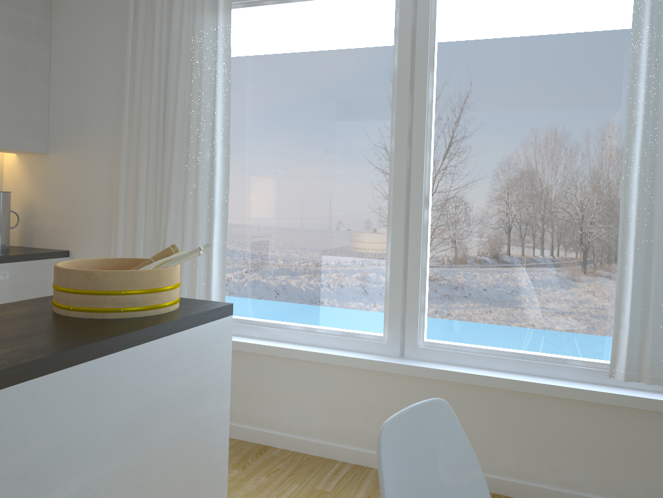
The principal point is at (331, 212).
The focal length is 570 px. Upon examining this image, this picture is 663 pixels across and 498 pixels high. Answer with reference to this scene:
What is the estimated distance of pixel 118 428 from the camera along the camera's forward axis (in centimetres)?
146

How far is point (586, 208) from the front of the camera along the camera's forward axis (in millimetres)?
2570

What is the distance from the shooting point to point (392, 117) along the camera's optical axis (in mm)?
2883

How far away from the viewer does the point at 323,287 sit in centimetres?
304

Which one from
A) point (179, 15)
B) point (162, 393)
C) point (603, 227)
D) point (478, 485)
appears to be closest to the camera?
point (478, 485)

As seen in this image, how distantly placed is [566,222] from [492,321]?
0.57 metres

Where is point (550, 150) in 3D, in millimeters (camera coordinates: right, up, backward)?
(1004, 284, -2624)

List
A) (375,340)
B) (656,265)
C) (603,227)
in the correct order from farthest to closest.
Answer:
(375,340) → (603,227) → (656,265)

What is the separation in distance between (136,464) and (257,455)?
5.00 ft

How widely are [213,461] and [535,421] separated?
148 cm

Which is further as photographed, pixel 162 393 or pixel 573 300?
pixel 573 300

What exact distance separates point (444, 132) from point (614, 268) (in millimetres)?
985

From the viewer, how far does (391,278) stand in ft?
9.42

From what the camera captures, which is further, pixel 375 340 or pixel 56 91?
pixel 56 91

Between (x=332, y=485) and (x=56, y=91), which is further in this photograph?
(x=56, y=91)

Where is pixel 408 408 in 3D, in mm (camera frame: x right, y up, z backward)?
(154, -390, -1140)

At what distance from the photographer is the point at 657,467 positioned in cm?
239

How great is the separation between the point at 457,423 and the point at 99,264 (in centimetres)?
131

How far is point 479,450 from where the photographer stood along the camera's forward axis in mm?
2656

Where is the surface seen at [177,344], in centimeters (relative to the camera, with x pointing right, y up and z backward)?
(-45, -38, -167)

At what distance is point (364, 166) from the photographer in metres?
2.95

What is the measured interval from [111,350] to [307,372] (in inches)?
66.3

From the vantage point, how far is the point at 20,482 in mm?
1189
